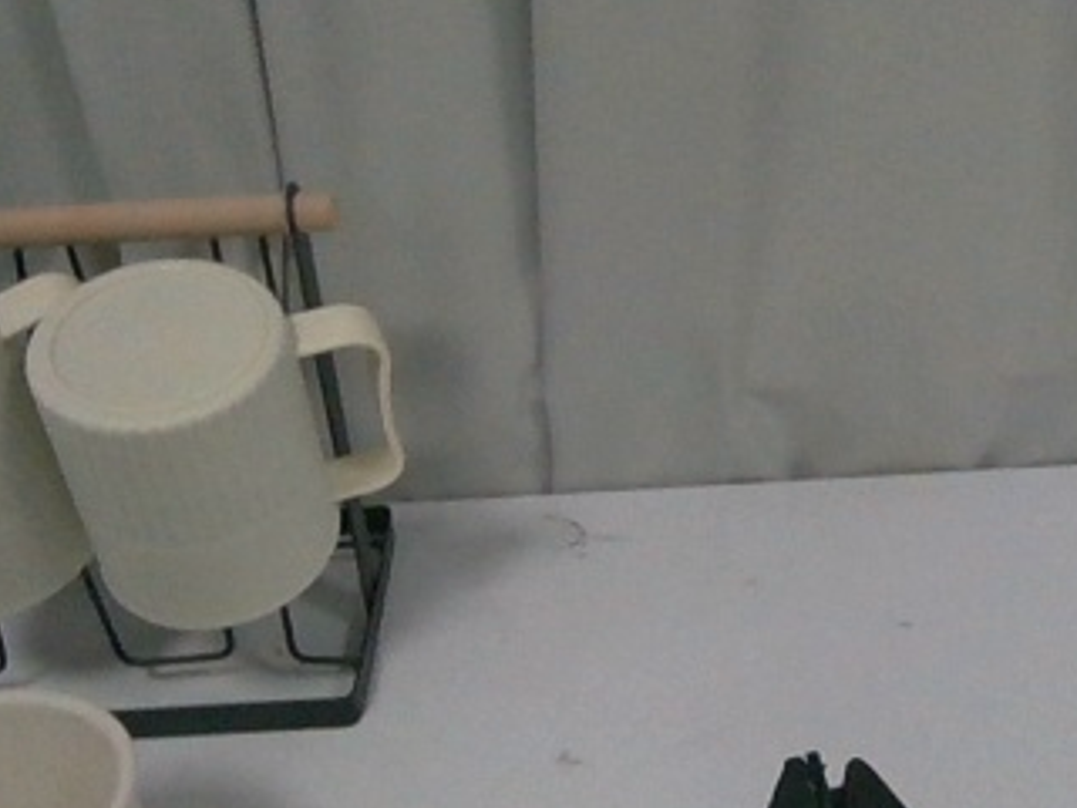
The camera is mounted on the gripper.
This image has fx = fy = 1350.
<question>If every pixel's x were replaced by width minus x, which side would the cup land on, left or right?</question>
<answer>right</answer>
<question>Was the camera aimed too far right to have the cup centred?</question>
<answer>yes</answer>
